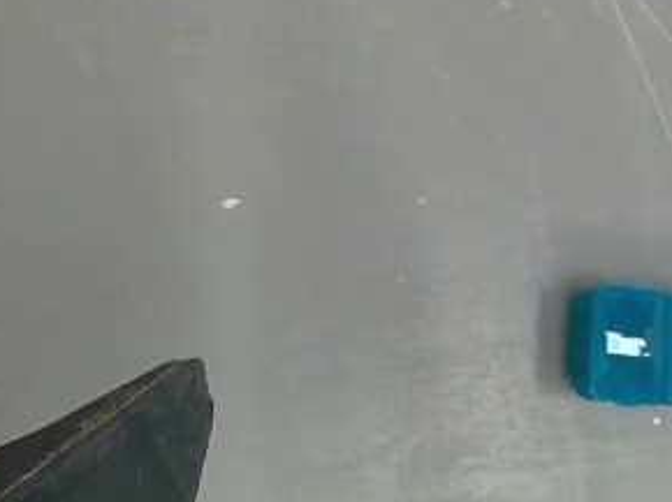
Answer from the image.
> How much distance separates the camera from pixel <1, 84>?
28 cm
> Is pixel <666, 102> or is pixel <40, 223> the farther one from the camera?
Pixel <666, 102>
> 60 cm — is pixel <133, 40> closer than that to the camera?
Yes
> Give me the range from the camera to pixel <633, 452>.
31 cm
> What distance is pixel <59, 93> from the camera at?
29 cm
